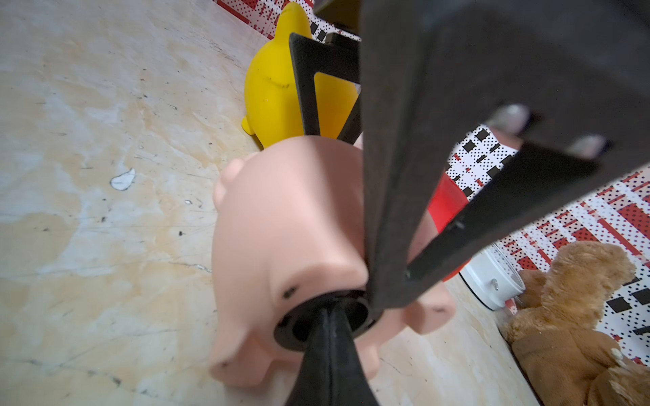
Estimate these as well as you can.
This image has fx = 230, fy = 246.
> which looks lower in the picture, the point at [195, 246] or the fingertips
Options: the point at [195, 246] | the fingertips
the fingertips
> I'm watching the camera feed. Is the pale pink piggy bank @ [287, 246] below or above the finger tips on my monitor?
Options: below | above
above
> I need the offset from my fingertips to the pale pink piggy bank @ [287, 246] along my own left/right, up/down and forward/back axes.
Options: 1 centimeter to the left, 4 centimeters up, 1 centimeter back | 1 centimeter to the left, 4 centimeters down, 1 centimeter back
1 centimeter to the left, 4 centimeters up, 1 centimeter back
